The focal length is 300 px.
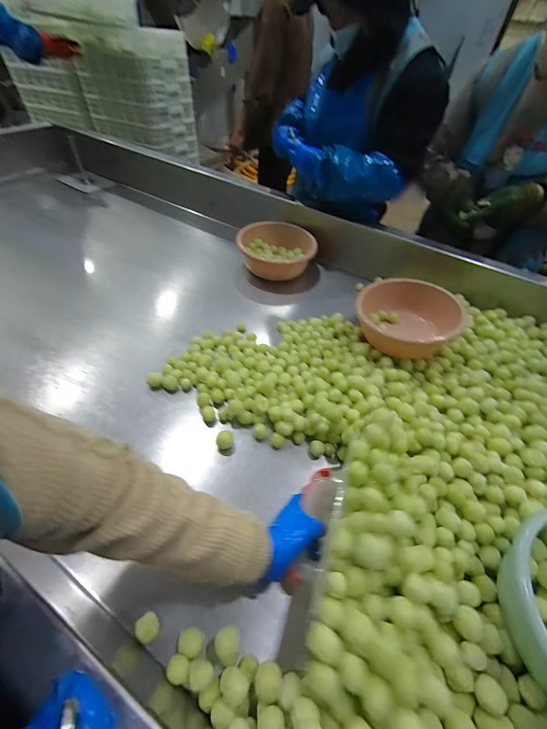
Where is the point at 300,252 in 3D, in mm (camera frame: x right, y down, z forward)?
(88, -360, 951)

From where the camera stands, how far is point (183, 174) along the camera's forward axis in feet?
3.56

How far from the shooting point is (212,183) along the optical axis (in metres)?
1.05

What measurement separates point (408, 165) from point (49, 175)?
1.44 meters

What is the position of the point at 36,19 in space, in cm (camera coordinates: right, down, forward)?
(-115.7, -168.7, 145.0)

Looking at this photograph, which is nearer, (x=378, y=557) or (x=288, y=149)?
(x=378, y=557)

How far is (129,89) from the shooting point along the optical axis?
65.17 inches

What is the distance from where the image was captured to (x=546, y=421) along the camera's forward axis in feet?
1.82

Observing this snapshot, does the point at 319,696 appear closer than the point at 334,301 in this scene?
Yes

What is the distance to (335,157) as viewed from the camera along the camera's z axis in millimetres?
818

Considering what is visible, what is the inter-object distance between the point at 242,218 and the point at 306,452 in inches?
34.75

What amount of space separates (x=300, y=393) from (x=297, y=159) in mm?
716

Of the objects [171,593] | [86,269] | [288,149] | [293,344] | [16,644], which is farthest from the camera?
[86,269]

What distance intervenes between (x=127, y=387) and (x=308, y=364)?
1.293 feet

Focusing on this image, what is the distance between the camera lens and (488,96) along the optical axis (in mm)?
801

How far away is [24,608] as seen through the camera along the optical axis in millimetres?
282

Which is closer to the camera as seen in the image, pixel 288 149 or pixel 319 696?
pixel 319 696

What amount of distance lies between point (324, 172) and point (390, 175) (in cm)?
17.6

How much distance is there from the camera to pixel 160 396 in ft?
2.03

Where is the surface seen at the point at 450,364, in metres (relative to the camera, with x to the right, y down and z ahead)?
(0.412, -0.001, 0.690)

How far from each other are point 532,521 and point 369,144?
951 mm

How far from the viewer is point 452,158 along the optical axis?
91.7cm

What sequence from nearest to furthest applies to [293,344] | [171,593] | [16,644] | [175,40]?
[16,644]
[171,593]
[293,344]
[175,40]
